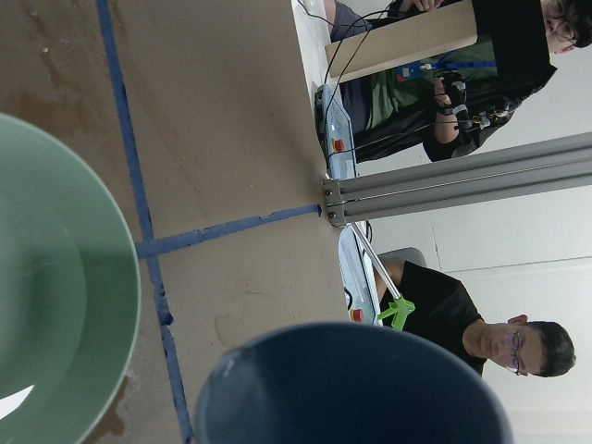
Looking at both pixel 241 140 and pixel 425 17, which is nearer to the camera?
pixel 241 140

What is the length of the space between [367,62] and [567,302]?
1.879 meters

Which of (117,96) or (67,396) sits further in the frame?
(117,96)

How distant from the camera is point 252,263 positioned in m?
0.384

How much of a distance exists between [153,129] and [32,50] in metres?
0.086

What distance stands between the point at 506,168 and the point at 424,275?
1113 mm

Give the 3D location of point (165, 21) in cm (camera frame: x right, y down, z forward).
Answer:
(-9.8, -14.7, 31.6)

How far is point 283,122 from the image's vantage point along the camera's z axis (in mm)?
516

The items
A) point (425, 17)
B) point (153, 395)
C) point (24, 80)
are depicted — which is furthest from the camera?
point (425, 17)

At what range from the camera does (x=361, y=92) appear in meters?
1.468

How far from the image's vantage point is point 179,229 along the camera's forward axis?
29.3cm

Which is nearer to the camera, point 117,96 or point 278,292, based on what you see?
point 117,96

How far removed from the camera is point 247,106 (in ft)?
1.403

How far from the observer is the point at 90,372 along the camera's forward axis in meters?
0.173

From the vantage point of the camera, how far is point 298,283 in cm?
47.8

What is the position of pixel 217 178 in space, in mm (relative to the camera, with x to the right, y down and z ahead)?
(-65, -35, 351)

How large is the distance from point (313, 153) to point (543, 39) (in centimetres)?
81.9

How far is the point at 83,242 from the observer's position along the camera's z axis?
0.186 m

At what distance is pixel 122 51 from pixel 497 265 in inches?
97.16

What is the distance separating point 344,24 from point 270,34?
0.925m

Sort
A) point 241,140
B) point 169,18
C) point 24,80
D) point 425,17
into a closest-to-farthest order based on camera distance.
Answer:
point 24,80
point 169,18
point 241,140
point 425,17

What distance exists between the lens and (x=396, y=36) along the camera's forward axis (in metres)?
1.167

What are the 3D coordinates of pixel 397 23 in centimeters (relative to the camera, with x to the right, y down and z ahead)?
(27.2, -53.5, 116.0)
